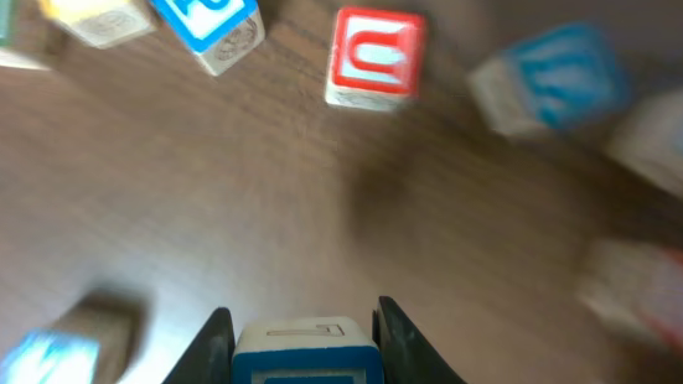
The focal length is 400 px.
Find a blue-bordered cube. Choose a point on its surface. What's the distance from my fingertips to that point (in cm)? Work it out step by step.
Where the fingertips would meet: at (293, 339), depth ~ 9.5 cm
Blue-bordered cube: at (306, 364), depth ~ 7.5 cm
Forward = object depth - fingertip depth = 7.5 - 9.5 = -2.0 cm
Right of the fingertips ~ 0.3 cm
Down from the fingertips ~ -0.2 cm
Distance = sqrt(forward**2 + right**2 + down**2) = sqrt((-2.0)**2 + 0.3**2 + (-0.2)**2) = 2.0 cm
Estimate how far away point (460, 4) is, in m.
0.176
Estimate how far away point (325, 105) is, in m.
0.178
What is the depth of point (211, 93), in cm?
18.0
